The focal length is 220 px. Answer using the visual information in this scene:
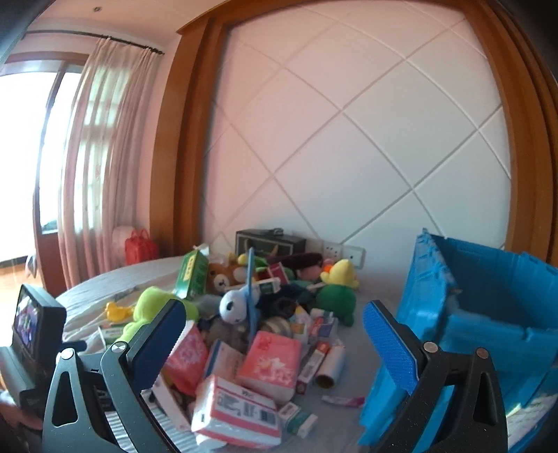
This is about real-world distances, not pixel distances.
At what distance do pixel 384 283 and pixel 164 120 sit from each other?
59.43 inches

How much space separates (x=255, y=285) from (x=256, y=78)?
1047 millimetres

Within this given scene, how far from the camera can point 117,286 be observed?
24.67 inches

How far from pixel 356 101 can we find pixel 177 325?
0.945m

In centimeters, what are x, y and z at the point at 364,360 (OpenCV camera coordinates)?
(21.4, 29.1, 42.2)

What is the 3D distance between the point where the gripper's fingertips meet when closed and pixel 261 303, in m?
0.408

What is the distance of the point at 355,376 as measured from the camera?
36.9 centimetres

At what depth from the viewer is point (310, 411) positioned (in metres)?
0.286

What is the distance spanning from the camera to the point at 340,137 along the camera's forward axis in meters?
0.775

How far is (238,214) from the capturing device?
1.078m

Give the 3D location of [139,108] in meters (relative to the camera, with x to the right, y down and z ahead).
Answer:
(-1.222, -1.178, 1.398)

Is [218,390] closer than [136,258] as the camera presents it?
Yes

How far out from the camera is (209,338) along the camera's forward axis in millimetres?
364

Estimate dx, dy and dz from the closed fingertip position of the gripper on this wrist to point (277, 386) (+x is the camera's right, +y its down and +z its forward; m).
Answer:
(0.002, 0.190, 0.143)

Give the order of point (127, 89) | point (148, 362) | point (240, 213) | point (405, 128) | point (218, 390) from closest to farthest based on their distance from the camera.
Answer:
1. point (148, 362)
2. point (218, 390)
3. point (405, 128)
4. point (240, 213)
5. point (127, 89)

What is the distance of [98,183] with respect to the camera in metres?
1.246

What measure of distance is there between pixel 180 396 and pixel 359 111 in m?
1.037

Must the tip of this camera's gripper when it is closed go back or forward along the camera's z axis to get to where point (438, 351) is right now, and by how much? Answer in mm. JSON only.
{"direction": "back", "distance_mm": 71}

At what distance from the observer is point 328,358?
1.268 feet

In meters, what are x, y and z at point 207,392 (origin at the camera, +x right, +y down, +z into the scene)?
(-0.091, 0.207, 0.225)

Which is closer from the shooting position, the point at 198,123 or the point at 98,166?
the point at 198,123

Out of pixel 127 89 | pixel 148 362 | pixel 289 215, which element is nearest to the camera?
pixel 148 362

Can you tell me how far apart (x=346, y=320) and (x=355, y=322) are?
4.7cm

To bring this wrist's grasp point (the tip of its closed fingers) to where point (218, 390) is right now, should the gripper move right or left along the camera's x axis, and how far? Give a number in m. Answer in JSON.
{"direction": "left", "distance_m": 0.075}

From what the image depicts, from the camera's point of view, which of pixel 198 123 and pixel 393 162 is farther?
pixel 198 123

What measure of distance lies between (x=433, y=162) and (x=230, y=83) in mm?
1128

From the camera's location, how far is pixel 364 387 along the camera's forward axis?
33.4 centimetres
